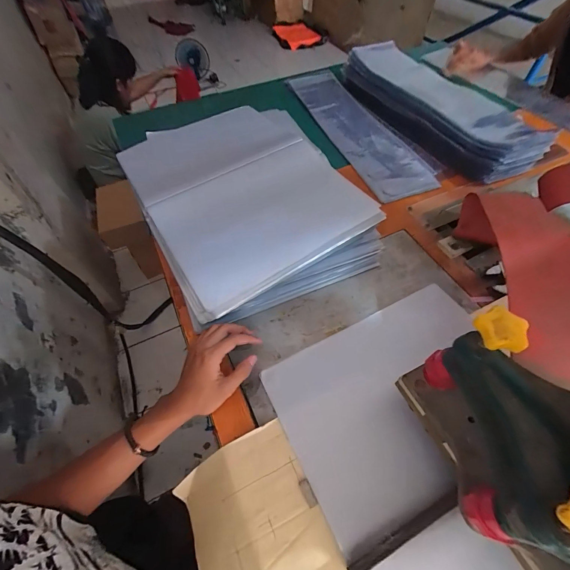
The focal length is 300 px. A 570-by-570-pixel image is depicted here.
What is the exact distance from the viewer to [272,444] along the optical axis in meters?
0.380

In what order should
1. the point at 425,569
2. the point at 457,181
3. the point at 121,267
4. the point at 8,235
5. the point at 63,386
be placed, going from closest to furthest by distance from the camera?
the point at 425,569
the point at 457,181
the point at 8,235
the point at 63,386
the point at 121,267

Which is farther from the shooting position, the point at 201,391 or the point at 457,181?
the point at 457,181

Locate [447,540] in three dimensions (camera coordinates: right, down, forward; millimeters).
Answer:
(175, 276, 324)

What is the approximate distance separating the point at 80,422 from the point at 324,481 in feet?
2.677

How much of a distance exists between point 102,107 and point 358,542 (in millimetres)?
1710

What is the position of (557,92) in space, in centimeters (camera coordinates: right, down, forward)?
(79.4, -56.3, 87.9)

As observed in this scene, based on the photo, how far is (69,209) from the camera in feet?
4.728

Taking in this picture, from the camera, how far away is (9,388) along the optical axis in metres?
0.660

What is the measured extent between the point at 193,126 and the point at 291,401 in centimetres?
60.2

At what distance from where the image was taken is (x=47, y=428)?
72.3 centimetres

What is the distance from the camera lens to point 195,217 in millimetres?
639

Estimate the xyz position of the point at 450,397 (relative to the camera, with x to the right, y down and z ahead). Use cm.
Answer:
(17.8, 12.2, 32.5)

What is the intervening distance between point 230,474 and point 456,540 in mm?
259

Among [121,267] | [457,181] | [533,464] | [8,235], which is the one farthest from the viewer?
[121,267]

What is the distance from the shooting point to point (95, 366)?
3.583ft

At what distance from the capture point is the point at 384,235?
57.8 centimetres

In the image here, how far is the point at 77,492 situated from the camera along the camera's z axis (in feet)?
1.111

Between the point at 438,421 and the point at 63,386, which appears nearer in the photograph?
the point at 438,421

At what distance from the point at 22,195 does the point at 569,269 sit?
4.105ft

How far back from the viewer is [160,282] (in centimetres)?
144.9

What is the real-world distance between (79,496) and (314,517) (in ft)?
0.872
